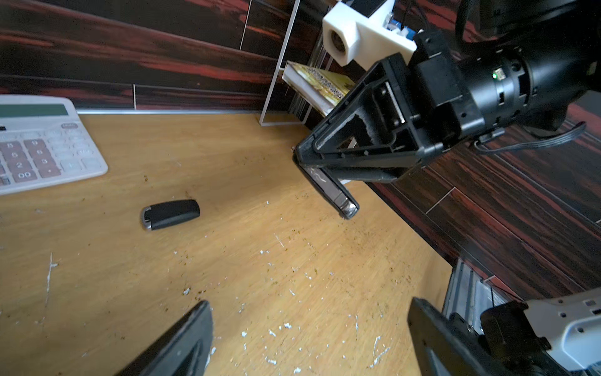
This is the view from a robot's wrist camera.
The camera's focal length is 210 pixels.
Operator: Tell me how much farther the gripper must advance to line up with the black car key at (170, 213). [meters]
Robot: 0.210 meters
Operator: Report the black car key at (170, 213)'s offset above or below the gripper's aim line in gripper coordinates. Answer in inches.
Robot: Down by 3.4 inches
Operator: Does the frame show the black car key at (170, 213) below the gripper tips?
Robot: No
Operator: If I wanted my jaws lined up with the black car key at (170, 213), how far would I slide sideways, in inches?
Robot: Left by 8.3 inches
